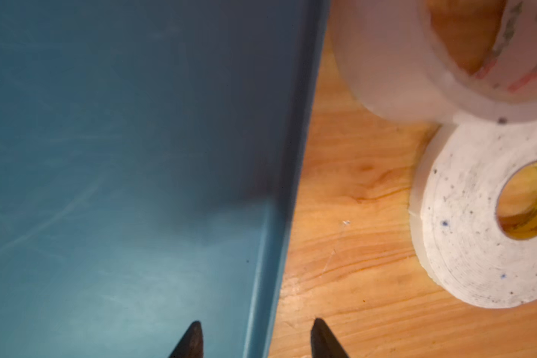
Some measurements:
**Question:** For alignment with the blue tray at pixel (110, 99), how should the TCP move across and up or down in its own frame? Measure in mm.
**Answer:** left 63, up 72

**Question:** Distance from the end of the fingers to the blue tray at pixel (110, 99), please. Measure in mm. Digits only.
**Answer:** 107

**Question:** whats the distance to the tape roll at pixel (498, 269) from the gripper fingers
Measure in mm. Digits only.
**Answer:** 145

